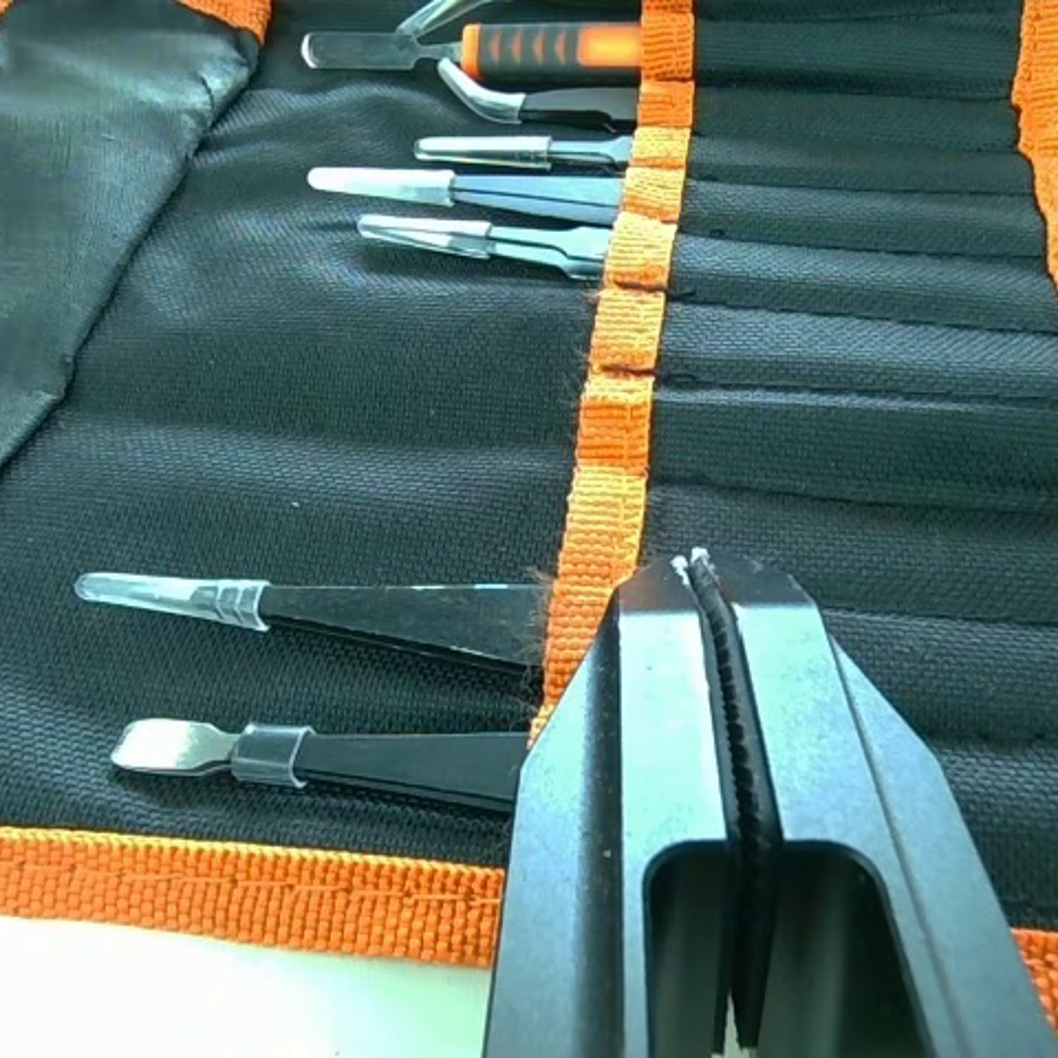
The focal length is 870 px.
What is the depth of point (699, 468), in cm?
11.7
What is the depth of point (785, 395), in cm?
11.8
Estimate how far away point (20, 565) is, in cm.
11.2
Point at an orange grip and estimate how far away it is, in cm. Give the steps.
Pixel: (567, 54)
Edges: (461, 54), (640, 54)
Size in the image = 640 - 461 = 179 px
Real size ~ 3.5 cm
Distance from the camera = focal length * real size / size in the image = 870 * 3.5 / 179 = 17.0 cm
